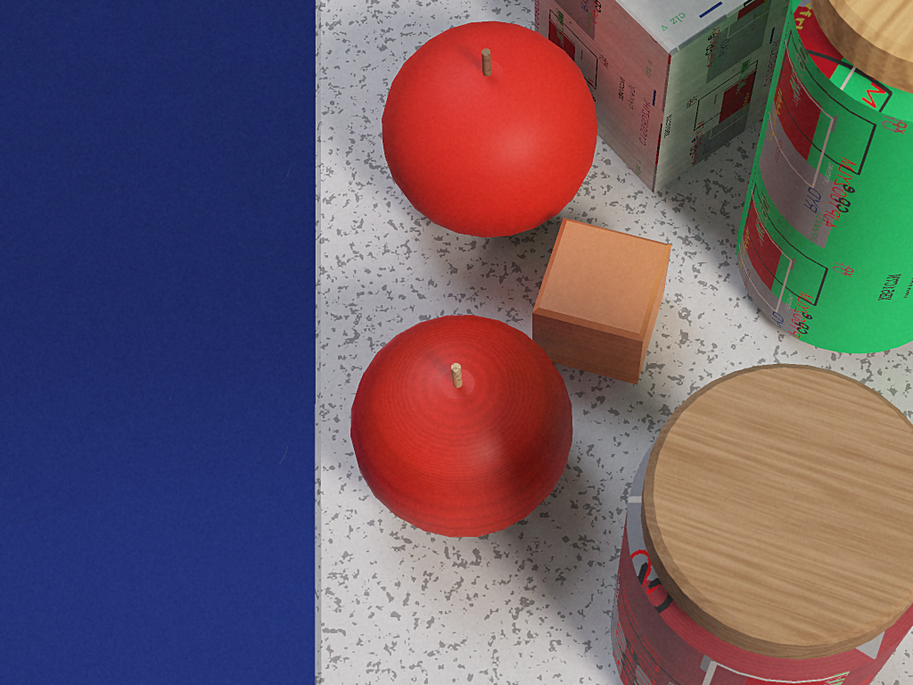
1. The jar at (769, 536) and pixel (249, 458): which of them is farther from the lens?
pixel (249, 458)
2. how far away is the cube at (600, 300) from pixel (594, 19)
8.3 cm
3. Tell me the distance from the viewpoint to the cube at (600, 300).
47.7 cm
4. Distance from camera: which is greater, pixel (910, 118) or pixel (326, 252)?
pixel (326, 252)
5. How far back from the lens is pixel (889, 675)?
45.9 cm
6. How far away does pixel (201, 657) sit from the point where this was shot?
121.9 cm
